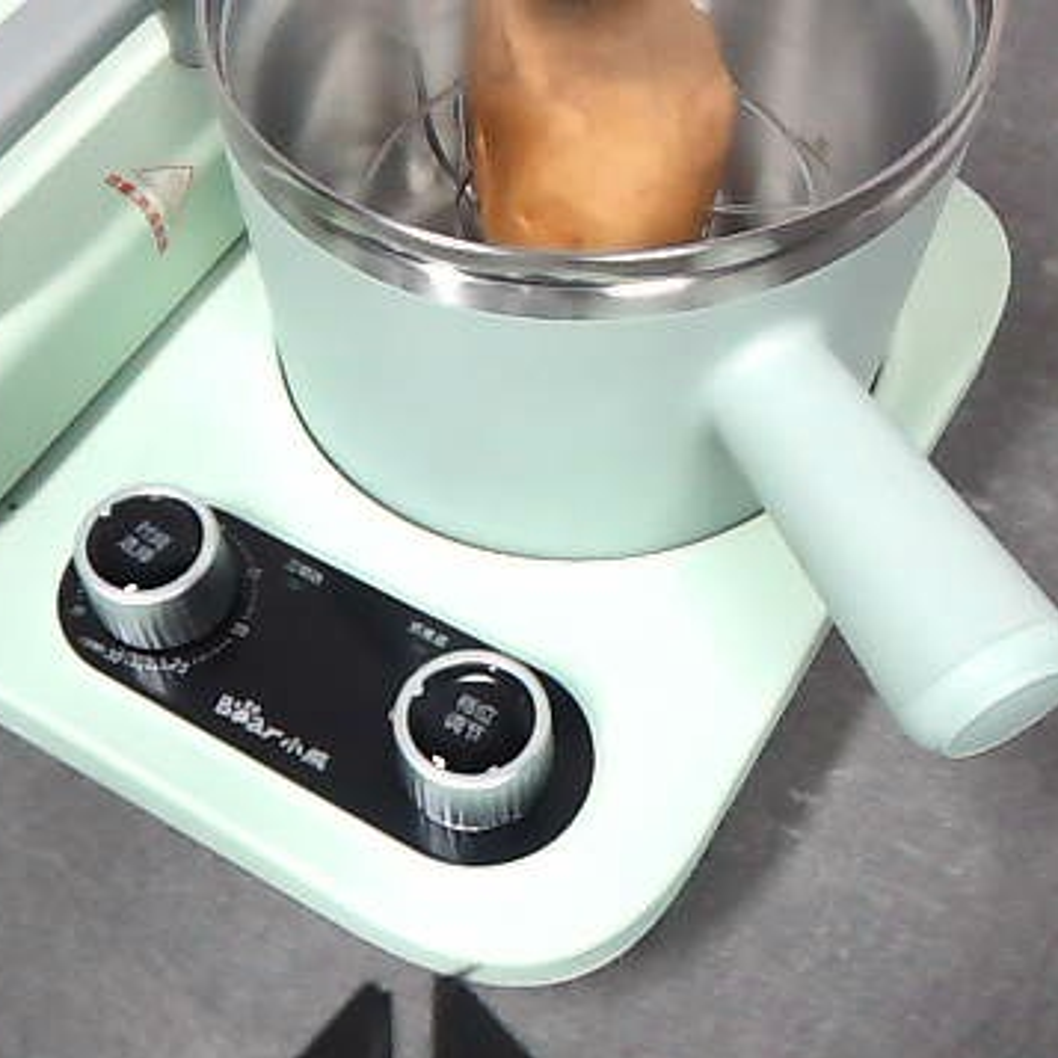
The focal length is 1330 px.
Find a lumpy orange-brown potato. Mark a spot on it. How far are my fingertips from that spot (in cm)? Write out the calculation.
Where the fingertips would meet: at (416, 1027), depth ≈ 12.3 cm
Lumpy orange-brown potato: at (603, 102), depth ≈ 26.7 cm
Ahead = object depth - fingertip depth = 26.7 - 12.3 = 14.4 cm
Right of the fingertips ≈ 3.8 cm
Down from the fingertips ≈ -15.0 cm
Distance = √(ahead² + right² + down²) = √(14.4² + 3.8² + (-15.0)²) = 21.1 cm
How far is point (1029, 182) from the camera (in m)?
0.433
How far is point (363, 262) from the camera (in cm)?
25.0
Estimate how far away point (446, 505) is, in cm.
30.4
